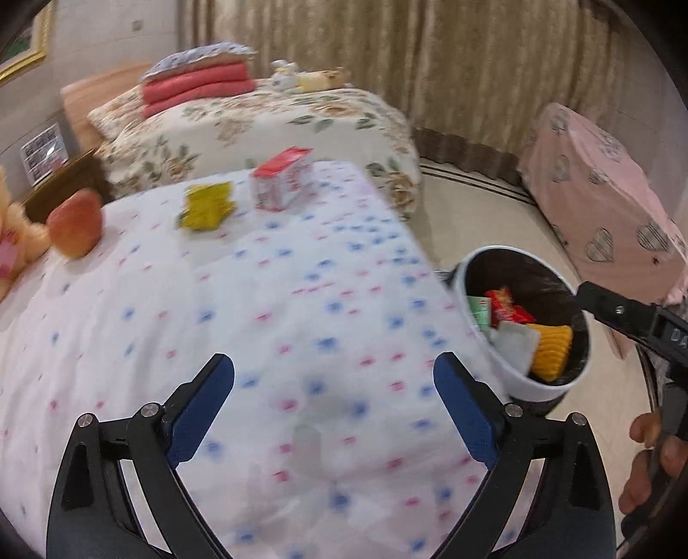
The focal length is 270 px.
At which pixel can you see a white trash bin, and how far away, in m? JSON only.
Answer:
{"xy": [523, 383], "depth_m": 0.172}

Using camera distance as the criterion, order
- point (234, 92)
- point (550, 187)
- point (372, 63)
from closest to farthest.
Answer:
point (234, 92) < point (550, 187) < point (372, 63)

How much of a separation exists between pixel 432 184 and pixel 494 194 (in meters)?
0.497

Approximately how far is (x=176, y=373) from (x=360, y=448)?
0.425 feet

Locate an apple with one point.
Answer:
[75, 224]

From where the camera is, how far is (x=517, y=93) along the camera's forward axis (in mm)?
1166

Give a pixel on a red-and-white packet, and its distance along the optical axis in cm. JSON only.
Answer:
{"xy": [282, 183], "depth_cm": 27.2}

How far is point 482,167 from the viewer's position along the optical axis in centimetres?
168.2

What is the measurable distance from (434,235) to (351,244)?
0.965m

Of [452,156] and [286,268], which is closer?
[286,268]

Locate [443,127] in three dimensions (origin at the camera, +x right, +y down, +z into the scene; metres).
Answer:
(0.814, -1.120, 1.552)

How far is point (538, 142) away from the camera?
1264 millimetres

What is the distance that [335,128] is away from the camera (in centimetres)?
72.6

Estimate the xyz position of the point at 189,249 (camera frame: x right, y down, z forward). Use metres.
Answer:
(-0.144, -0.034, 0.242)

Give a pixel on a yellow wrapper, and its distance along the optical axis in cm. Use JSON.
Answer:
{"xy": [207, 207], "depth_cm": 23.9}

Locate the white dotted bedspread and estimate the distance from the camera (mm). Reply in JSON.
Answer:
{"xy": [258, 310], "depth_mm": 194}

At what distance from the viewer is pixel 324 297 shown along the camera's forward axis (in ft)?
0.671

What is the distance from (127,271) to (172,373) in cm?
14.3

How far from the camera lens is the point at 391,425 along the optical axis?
0.450 feet

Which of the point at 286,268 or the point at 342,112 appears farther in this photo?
the point at 342,112

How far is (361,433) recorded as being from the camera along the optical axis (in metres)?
0.134

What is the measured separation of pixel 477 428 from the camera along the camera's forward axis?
6.6 cm
